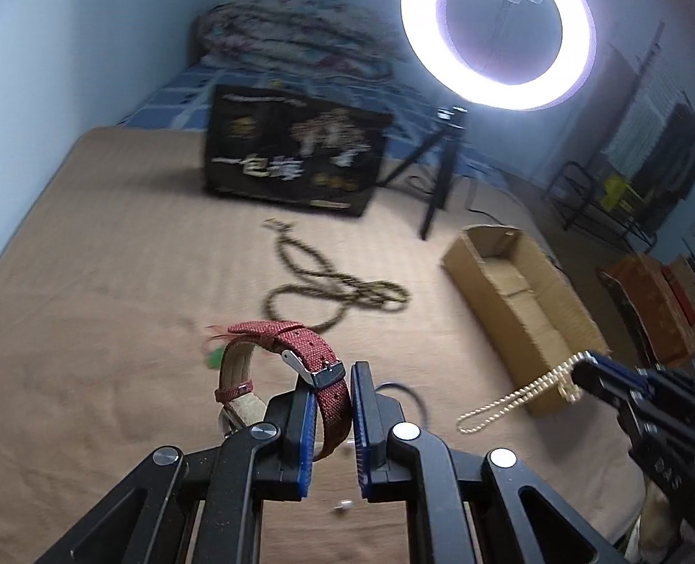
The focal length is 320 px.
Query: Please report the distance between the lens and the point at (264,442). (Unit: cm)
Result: 7.2
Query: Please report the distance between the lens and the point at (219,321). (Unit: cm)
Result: 28.0
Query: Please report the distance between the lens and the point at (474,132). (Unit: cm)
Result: 170.0
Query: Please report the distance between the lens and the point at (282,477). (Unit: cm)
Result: 6.5
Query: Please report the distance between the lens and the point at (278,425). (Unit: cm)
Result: 8.2
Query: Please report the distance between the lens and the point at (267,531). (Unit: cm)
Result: 17.8
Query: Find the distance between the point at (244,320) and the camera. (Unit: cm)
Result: 28.9
